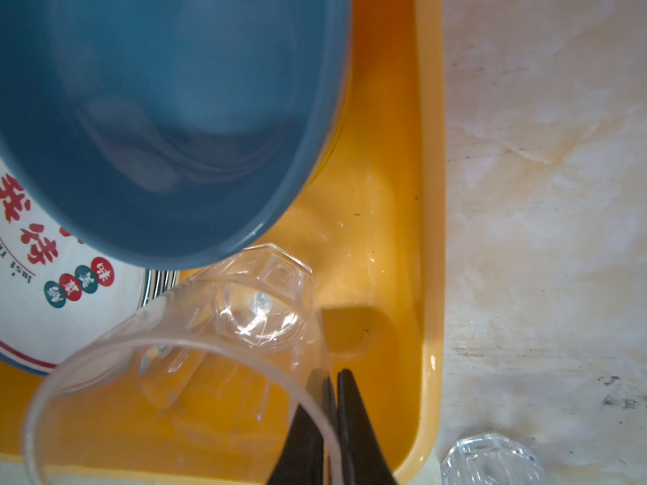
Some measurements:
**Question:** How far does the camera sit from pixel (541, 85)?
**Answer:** 13.2 centimetres

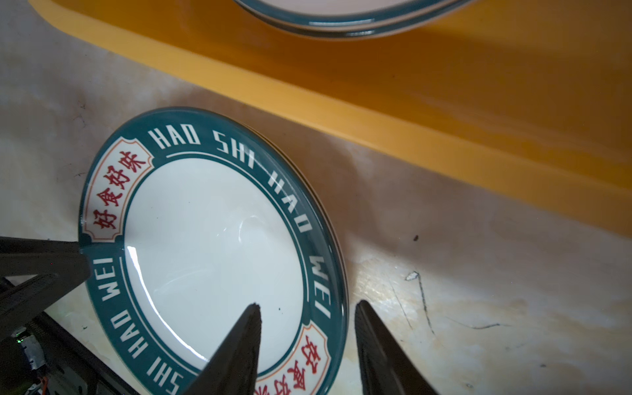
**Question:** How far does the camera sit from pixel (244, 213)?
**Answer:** 13.7 centimetres

